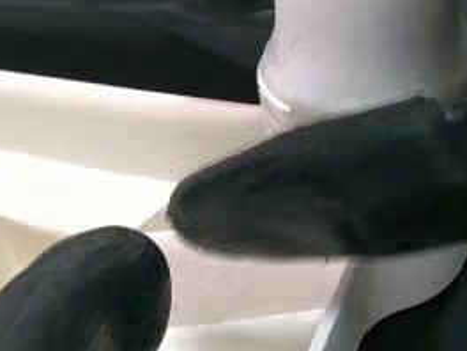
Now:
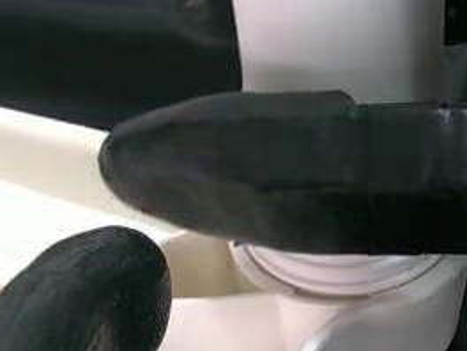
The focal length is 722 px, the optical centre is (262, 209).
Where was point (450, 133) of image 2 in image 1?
moved
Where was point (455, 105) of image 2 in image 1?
moved
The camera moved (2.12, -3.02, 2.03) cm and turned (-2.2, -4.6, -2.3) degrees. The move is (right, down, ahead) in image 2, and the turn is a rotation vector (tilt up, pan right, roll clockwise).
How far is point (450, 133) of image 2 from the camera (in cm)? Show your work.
Same point in image 1: it moved, so can't triangulate
Depth ~ 9.4 cm
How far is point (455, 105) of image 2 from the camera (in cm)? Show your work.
Same point in image 1: it moved, so can't triangulate
Depth ~ 9.5 cm
